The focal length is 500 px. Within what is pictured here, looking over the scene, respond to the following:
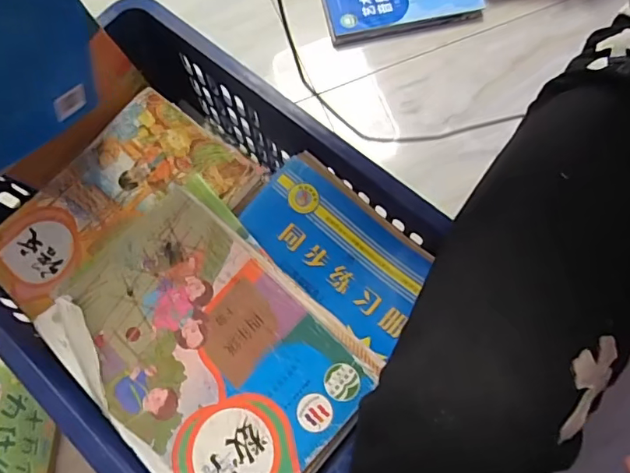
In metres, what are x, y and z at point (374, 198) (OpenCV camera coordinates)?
(0.059, -0.038, 0.490)

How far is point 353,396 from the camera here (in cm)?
41.1

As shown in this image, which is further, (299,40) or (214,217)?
(299,40)

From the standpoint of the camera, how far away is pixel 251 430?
415 mm

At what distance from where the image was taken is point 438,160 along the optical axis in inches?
31.17

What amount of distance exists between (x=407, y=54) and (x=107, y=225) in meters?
0.581

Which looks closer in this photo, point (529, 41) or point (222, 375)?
point (222, 375)

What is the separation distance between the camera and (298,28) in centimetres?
87.3

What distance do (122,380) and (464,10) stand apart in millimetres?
781

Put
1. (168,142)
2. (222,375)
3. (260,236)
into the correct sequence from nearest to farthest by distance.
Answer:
(222,375)
(260,236)
(168,142)

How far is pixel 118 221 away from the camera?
20.20 inches

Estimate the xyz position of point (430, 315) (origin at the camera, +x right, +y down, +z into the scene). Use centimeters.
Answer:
(7.6, 5.2, 33.8)

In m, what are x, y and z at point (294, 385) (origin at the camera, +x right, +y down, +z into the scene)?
(-0.017, 0.123, 0.420)

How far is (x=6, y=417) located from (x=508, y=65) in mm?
929

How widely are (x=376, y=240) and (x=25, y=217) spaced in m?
0.373

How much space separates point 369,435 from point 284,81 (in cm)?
63.9

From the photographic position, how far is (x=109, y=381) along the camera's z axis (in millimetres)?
431

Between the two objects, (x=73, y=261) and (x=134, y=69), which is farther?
(x=134, y=69)

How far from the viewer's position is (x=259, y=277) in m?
0.444

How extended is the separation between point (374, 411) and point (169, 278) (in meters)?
0.226

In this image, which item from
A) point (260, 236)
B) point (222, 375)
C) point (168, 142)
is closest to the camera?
point (222, 375)

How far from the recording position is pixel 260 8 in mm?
919

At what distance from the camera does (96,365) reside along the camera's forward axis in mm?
431
